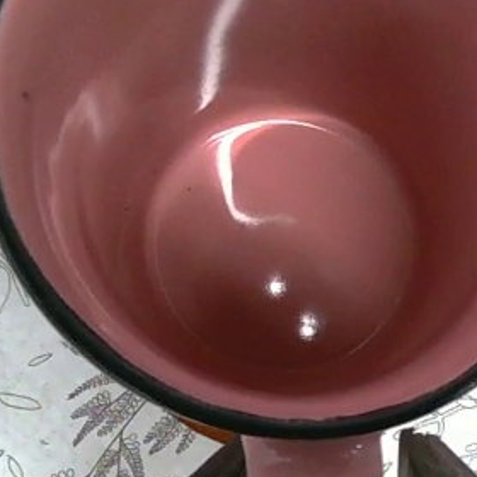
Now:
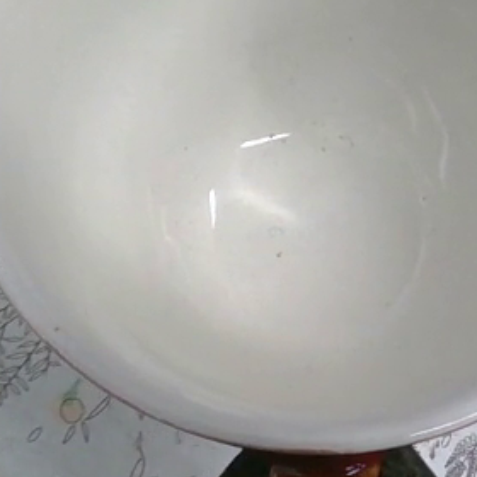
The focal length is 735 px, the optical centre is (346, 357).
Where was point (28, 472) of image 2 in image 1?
out of view
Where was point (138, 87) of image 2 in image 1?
out of view
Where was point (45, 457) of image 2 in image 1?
out of view
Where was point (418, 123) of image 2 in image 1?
out of view
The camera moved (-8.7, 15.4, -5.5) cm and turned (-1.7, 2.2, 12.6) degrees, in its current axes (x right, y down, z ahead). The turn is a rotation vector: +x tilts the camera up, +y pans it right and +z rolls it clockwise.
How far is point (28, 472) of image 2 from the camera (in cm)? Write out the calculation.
Match in image 1: out of view, so can't triangulate
Estimated depth: about 24.7 cm
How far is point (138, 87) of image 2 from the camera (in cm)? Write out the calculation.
Match in image 1: out of view, so can't triangulate
Estimated depth: about 13.4 cm
